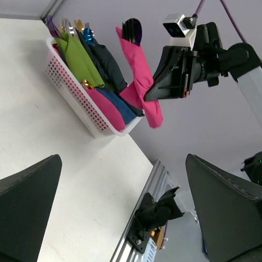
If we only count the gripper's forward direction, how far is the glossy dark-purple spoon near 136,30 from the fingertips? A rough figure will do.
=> 0.30 metres
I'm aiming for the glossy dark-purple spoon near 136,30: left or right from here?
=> right
